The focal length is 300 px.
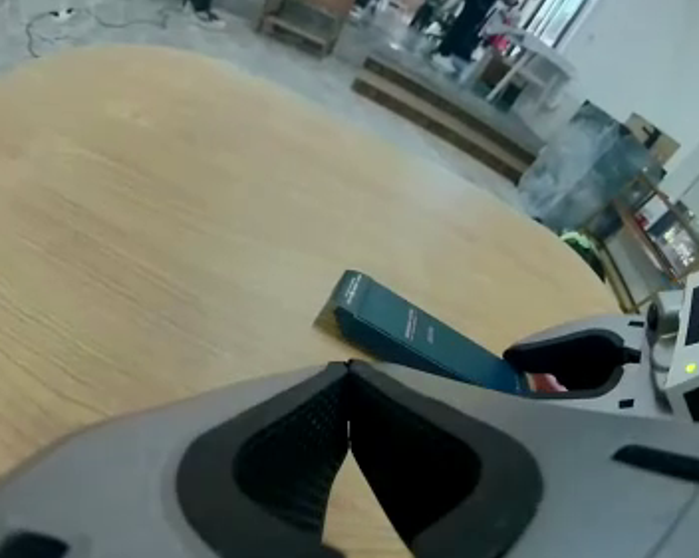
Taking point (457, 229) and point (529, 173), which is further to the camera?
point (529, 173)

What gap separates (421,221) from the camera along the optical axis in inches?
12.62

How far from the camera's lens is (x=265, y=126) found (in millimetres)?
294

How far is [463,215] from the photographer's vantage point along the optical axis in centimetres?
37.1

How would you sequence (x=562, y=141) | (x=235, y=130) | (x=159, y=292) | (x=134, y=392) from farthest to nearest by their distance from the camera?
(x=562, y=141) → (x=235, y=130) → (x=159, y=292) → (x=134, y=392)

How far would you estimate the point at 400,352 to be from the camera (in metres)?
0.202

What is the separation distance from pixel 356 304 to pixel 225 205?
126 millimetres

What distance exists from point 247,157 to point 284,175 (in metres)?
0.040

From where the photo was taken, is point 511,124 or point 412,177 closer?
point 412,177

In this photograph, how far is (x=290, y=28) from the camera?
1.693 meters

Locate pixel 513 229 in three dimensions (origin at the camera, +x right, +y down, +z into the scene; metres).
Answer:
(0.247, -0.067, 0.418)

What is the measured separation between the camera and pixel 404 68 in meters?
1.889

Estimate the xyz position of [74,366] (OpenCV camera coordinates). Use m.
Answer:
(-0.139, 0.052, 0.123)

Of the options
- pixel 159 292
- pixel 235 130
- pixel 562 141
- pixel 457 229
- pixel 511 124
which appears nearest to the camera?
pixel 159 292

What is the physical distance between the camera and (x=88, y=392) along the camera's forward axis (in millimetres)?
122

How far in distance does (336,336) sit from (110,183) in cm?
20.1

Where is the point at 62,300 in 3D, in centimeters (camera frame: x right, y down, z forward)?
(-16.1, 2.1, 13.3)

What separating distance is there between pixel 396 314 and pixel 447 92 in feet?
7.941

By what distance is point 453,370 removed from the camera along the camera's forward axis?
20.4 centimetres

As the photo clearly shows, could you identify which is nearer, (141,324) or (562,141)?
(141,324)

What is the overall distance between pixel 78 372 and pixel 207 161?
0.189m

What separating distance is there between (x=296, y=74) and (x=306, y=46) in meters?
0.633

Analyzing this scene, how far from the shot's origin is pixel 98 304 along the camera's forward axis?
5.63 inches
